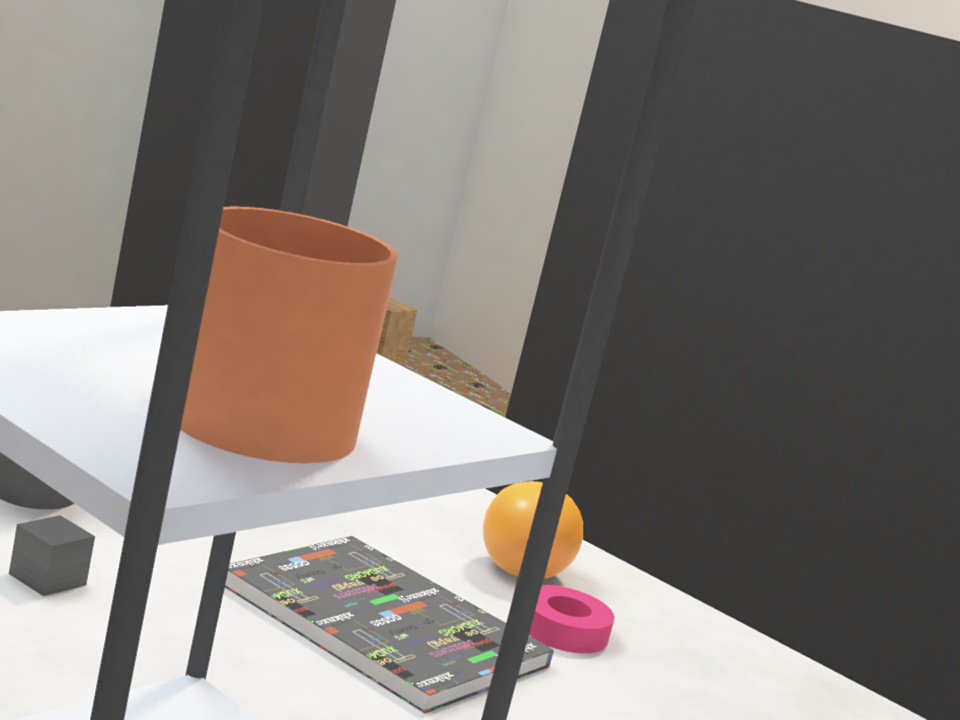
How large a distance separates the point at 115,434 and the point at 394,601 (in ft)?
1.571

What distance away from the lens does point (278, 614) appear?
1.037m

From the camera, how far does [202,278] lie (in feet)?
1.741

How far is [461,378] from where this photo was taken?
16.083ft

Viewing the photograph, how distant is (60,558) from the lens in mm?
994

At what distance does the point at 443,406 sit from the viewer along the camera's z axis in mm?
753

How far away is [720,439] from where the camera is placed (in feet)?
5.058

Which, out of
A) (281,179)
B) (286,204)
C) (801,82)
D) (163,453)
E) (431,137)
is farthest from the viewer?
(431,137)

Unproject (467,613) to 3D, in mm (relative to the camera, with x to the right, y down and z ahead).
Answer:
(-8, 170, 1082)

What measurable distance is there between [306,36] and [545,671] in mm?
1902

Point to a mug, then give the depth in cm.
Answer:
(288, 336), 61.8 cm

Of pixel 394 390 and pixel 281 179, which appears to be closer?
pixel 394 390

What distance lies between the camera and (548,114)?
188.29 inches

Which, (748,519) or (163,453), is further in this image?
(748,519)

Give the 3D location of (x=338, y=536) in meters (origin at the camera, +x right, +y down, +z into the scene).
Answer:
(-0.104, 0.130, 1.191)

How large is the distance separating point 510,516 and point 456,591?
68 mm

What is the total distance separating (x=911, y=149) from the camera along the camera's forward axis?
1402 mm

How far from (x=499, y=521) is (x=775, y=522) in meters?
0.429
